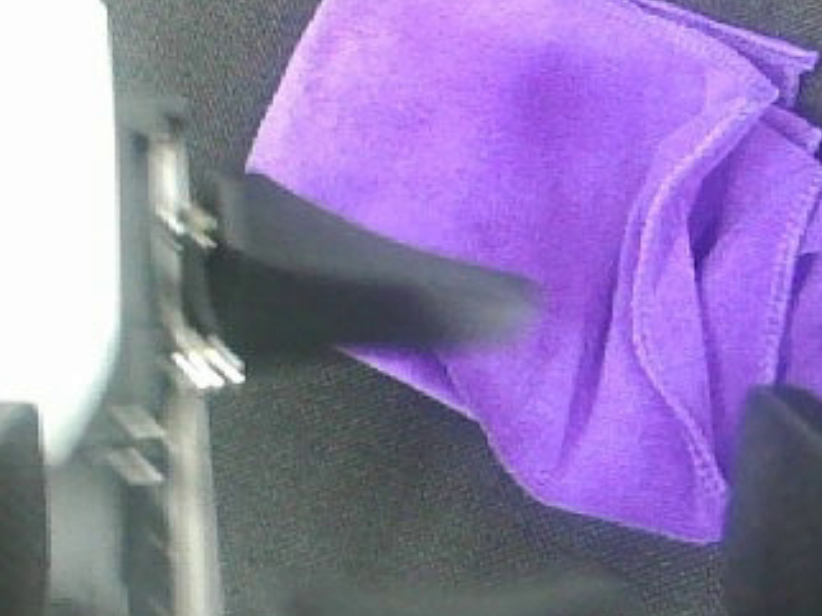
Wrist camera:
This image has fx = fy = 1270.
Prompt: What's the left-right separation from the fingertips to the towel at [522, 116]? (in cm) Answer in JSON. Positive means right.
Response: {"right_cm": 4.8}

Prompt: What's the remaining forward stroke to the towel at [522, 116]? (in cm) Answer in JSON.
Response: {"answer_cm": 25.4}

